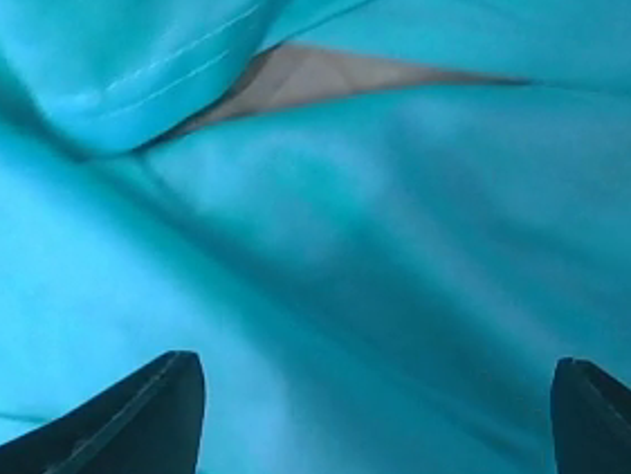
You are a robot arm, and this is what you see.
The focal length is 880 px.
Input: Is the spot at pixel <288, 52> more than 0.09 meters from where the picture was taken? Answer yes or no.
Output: Yes
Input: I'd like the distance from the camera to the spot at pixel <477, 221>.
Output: 0.184 meters
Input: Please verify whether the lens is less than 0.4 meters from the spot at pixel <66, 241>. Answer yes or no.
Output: Yes
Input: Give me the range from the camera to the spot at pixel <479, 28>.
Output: 0.188 meters
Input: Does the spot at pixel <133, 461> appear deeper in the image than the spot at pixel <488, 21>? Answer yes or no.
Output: No
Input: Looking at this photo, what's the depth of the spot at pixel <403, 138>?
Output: 0.184 meters
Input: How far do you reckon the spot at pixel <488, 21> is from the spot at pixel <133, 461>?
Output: 0.121 meters
